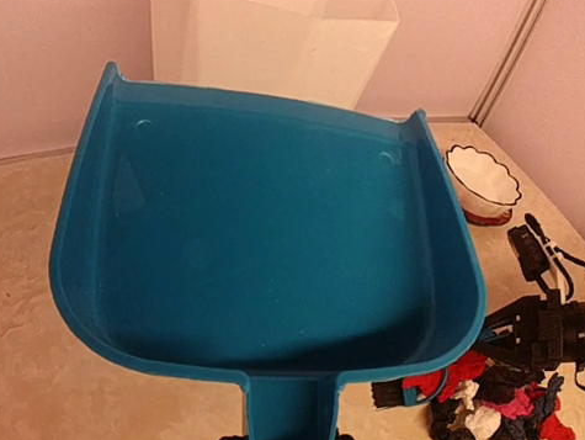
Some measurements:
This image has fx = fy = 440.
Q: The blue plastic dustpan seen at (x=266, y=238) and the spot at (x=99, y=398): which one is nearer to the camera? Use a full sentence.
A: It looks like the blue plastic dustpan seen at (x=266, y=238) is nearer.
Q: From this vantage point, how far off is the spot at (x=294, y=420)? Tell me briefly.
A: The camera is 0.084 m from the spot at (x=294, y=420).
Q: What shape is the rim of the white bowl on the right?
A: Round with a scalloped edge
Q: Work out how far the blue plastic dustpan seen at (x=266, y=238) is from the spot at (x=54, y=115). Tell me briefly.
A: It's about 0.523 m.
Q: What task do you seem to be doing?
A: Sweeping up or clearing scraps with a dustpan
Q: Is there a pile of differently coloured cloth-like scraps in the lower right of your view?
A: Yes, there is a pile of colourful cloth-like scraps there.
Q: What distance is the spot at (x=4, y=399) from the camera at? Tell me briefly.
A: About 0.302 m.
